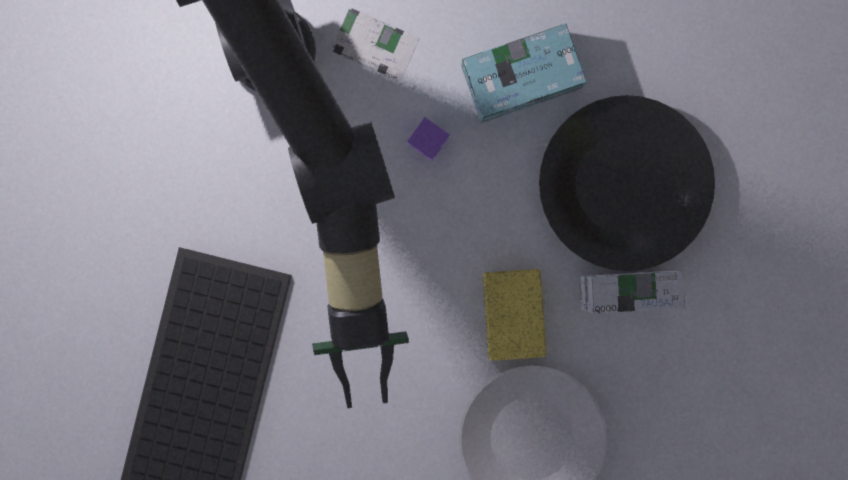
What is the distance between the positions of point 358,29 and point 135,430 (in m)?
0.514

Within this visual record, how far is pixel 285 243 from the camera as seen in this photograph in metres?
2.063

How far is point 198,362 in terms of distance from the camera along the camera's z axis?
204.4 centimetres

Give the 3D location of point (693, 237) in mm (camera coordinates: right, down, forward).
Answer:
(299, -3, 2035)

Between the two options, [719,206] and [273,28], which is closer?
[273,28]

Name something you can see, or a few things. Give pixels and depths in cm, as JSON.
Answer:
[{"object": "box", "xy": [632, 291], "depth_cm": 188.5}, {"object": "sponge", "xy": [514, 314], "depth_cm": 202.7}]

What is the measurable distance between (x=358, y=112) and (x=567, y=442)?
43.8cm

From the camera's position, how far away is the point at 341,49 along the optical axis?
6.774ft

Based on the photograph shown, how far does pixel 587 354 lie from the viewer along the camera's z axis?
2.058 metres

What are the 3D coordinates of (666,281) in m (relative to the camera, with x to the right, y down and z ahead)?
(0.249, 0.043, 1.885)

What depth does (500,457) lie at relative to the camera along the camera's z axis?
205.3 cm

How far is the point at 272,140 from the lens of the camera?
2064 millimetres

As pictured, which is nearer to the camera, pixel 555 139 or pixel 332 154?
pixel 332 154

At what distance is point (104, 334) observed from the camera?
2.062 metres

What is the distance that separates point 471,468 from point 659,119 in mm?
441

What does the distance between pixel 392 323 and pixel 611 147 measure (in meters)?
0.315

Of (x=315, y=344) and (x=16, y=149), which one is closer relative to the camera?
(x=315, y=344)

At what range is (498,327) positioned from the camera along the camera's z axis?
6.649 feet
